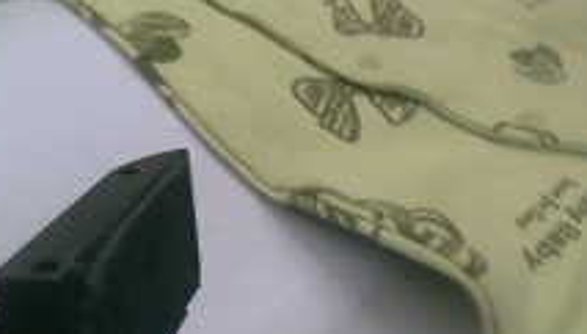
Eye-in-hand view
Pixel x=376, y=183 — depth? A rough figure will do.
About 18 cm from the camera.

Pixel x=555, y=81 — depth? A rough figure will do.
About 23 cm from the camera.

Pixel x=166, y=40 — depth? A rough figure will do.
About 22 cm from the camera.

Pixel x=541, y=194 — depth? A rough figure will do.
About 19 cm from the camera.

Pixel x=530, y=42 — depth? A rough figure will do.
About 25 cm from the camera.

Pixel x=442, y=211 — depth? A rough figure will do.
About 17 cm from the camera.

